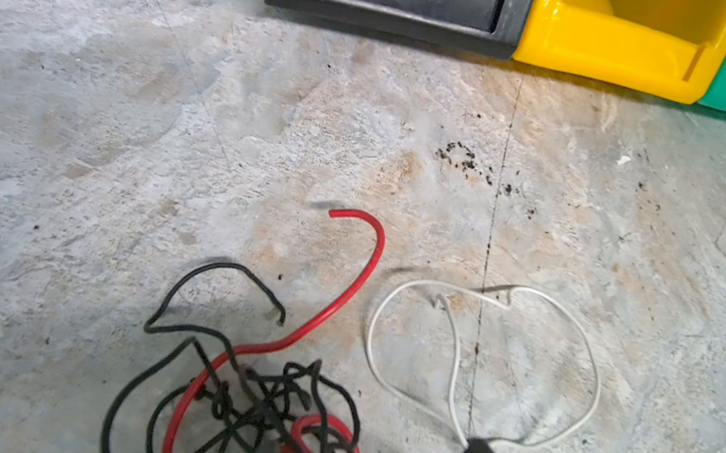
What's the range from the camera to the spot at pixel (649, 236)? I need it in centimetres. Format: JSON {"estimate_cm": 23.7}
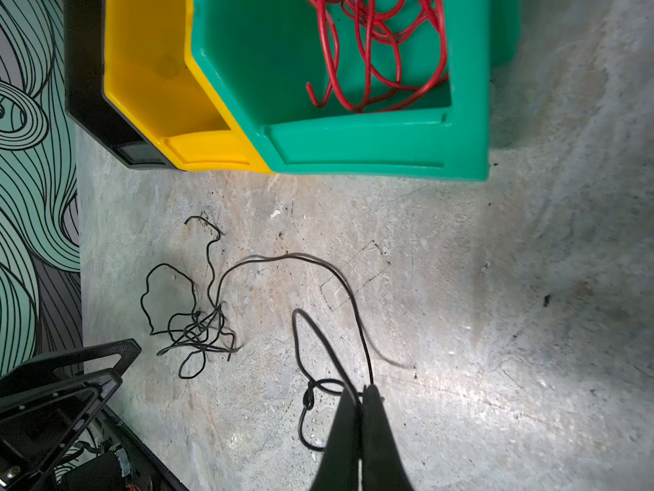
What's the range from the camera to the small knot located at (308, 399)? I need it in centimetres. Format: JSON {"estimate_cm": 20.5}
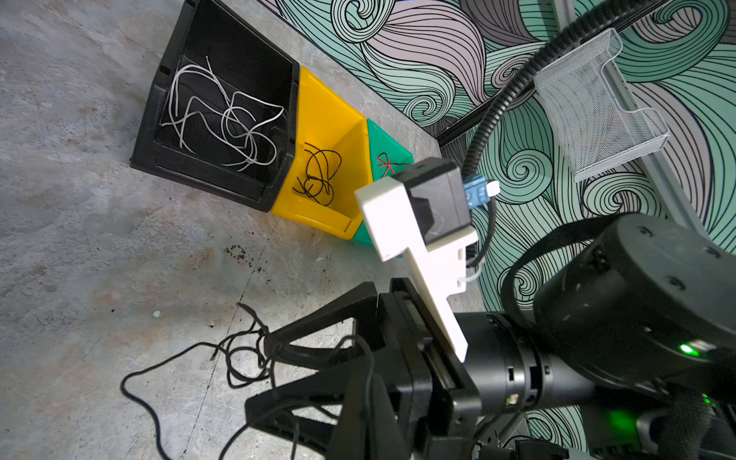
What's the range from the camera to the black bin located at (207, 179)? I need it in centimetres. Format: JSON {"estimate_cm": 24.5}
